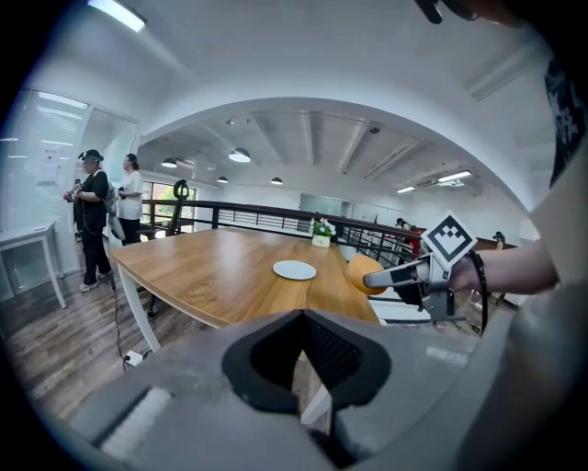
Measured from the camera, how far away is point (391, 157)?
361.1 centimetres

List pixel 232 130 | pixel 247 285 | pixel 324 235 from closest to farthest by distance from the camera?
pixel 247 285 < pixel 324 235 < pixel 232 130

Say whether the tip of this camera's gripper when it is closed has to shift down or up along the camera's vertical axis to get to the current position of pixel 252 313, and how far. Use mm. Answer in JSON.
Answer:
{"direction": "down", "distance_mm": 106}

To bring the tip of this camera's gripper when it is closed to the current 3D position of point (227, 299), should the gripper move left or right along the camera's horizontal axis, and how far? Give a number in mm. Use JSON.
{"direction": "left", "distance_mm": 167}

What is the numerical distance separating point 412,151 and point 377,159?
1412mm

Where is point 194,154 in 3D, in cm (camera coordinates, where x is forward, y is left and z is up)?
(462.9, 435.7, 353.9)

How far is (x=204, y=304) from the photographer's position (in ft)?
0.825

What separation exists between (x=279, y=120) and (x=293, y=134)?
742 millimetres

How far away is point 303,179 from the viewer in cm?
580.2

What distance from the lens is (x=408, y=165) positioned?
3.715 metres

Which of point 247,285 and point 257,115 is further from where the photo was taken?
point 257,115

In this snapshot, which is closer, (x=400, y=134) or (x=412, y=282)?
(x=412, y=282)

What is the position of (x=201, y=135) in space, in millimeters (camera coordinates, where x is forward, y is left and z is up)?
(3638, 3289, 3521)

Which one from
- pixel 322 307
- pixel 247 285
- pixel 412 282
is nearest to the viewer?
pixel 412 282

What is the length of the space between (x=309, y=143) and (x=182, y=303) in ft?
16.850

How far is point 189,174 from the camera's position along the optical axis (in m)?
4.671

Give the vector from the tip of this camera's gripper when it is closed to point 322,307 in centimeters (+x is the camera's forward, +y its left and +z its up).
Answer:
(20.0, -5.4, -11.8)

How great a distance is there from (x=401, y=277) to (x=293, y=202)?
5945 millimetres

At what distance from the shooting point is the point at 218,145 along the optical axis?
4439mm

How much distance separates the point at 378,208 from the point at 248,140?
6.010m

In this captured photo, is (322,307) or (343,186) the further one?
(343,186)

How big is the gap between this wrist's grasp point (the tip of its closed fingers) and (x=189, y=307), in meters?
0.280

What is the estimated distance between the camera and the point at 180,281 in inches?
11.94

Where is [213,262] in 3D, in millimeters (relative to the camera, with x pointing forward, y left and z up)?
(459, 301, -95)

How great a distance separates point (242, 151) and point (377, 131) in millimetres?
2942

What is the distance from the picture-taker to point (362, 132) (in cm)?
282.9

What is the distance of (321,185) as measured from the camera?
18.939 feet
